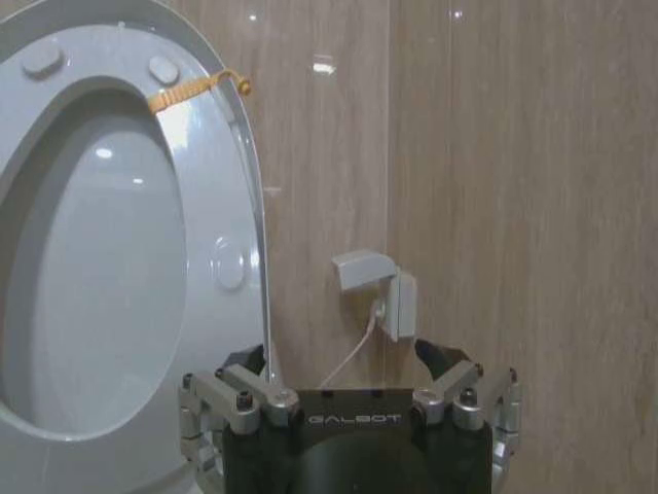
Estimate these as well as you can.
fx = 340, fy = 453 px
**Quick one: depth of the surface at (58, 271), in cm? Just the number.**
39.4

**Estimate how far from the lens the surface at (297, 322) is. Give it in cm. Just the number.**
71.5

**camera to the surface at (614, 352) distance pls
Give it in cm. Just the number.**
29.3

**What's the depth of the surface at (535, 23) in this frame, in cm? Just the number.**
38.8

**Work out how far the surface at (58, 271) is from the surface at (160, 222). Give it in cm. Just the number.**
12.0

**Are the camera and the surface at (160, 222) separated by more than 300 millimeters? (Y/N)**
Y.

